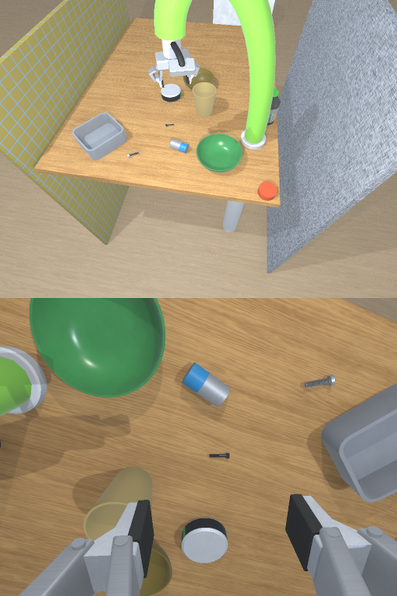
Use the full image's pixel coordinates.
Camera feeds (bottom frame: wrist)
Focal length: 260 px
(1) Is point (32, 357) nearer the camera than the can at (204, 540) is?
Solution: Yes.
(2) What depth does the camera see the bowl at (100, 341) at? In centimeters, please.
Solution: 34.9
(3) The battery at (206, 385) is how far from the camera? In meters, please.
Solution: 0.349
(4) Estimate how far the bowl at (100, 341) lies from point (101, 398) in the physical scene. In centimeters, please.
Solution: 7.9
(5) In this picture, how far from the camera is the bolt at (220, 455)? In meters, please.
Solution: 0.424
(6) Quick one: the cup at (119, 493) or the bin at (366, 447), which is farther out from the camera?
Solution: bin
